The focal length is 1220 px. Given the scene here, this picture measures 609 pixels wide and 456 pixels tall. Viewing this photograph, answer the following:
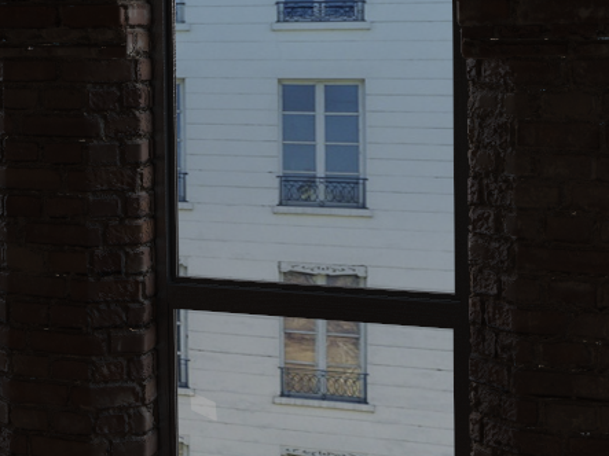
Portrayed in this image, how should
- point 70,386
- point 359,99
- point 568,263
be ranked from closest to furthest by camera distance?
point 568,263
point 359,99
point 70,386

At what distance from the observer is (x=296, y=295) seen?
136 inches

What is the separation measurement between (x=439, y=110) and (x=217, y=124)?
650mm

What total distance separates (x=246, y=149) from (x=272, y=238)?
264 millimetres

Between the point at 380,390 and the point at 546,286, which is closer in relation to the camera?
the point at 546,286

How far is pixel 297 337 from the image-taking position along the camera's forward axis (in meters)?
3.50

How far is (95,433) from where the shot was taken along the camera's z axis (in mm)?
3565

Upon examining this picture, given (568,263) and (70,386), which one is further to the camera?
(70,386)

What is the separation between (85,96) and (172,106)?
0.26 metres

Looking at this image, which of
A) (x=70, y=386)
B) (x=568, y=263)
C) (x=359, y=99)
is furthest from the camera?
(x=70, y=386)

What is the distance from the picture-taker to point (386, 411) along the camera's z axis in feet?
11.3

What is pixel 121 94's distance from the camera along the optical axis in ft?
11.2

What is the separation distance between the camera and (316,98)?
11.1 feet

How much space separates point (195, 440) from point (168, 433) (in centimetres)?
8

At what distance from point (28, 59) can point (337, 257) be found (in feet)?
3.43

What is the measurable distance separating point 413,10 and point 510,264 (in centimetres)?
73

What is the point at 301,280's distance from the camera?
11.5ft

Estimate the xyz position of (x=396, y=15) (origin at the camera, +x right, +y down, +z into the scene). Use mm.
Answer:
(251, -576, 3276)

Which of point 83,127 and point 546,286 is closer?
point 546,286

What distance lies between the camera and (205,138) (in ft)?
11.5

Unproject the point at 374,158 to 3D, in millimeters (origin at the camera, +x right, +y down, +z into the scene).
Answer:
(193, -192, 3364)

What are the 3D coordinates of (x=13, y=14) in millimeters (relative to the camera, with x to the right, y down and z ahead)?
(-823, -600, 3383)

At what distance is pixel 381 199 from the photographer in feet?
11.1
